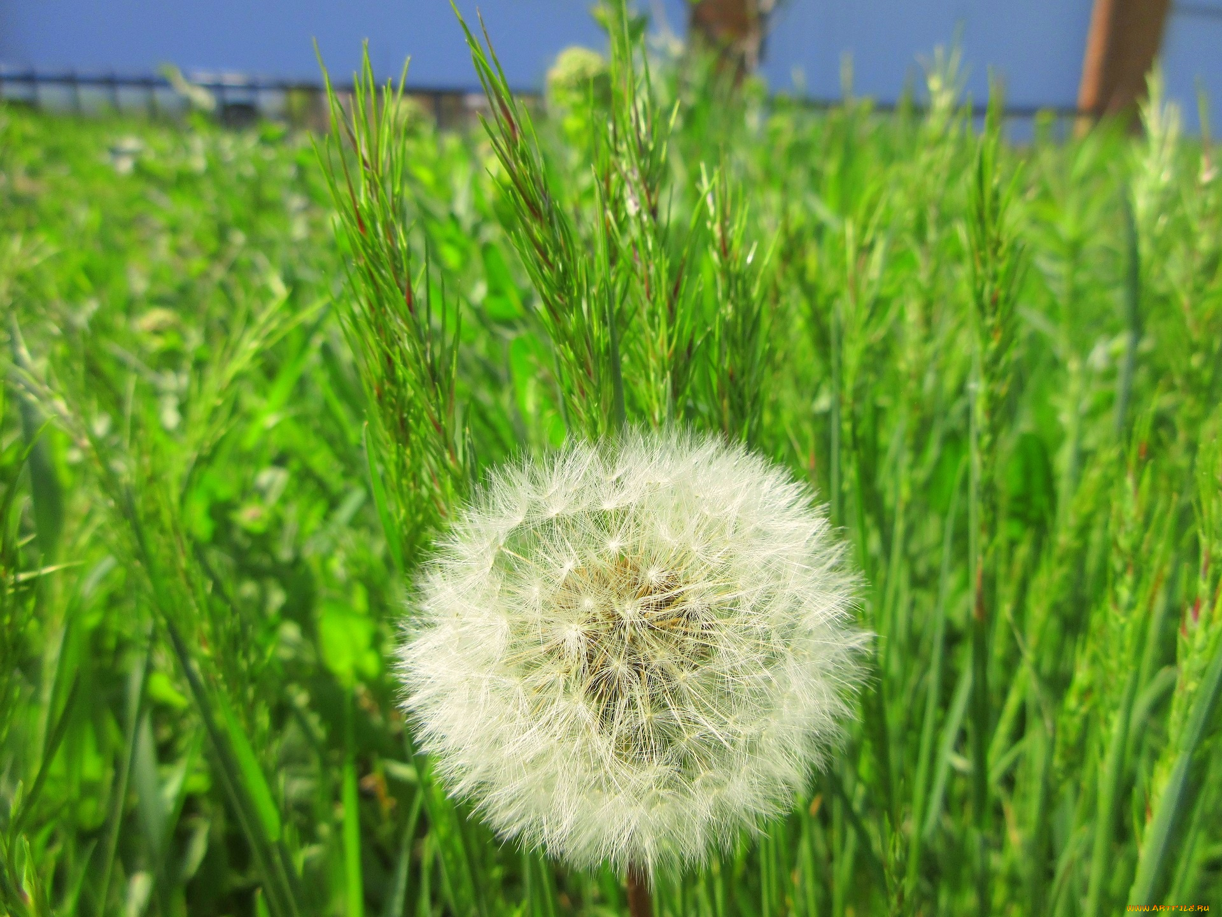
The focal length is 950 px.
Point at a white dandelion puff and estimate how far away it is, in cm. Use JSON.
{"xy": [632, 649], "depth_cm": 9.7}
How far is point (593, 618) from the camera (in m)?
0.10
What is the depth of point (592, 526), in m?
0.10
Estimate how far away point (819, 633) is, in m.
0.09
